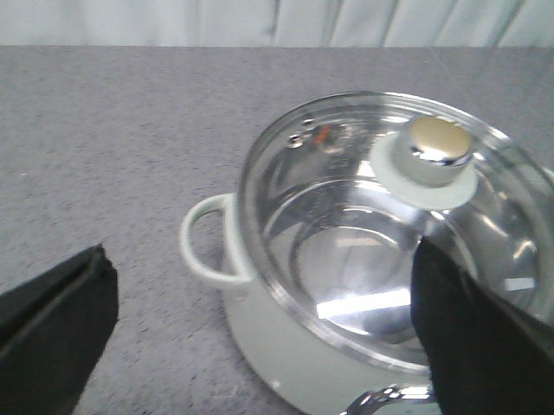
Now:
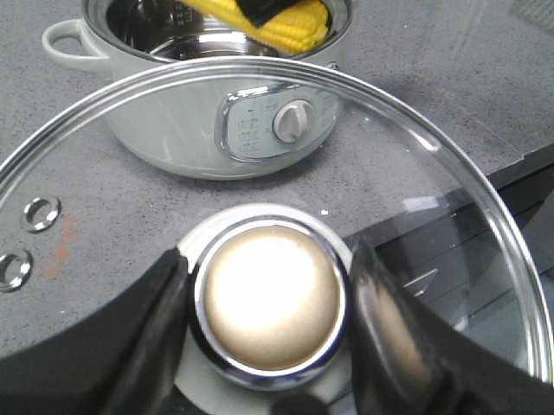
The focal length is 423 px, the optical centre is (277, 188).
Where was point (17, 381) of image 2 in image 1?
on the gripper
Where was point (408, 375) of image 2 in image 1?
on the gripper
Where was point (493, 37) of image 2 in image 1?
out of view
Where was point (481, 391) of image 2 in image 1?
on the gripper
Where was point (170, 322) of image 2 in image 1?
on the gripper
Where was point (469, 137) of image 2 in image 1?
out of view
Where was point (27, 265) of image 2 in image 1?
out of view
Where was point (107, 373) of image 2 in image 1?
on the gripper
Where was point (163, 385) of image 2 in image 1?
on the gripper
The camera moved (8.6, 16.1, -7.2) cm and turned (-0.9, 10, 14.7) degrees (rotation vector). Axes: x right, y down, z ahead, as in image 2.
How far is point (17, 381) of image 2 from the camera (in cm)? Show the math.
In image 1: it moves with the camera, so can't triangulate
Depth ≈ 6.1 cm
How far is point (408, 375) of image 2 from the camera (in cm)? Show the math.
In image 1: it moves with the camera, so can't triangulate
Depth ≈ 8.1 cm
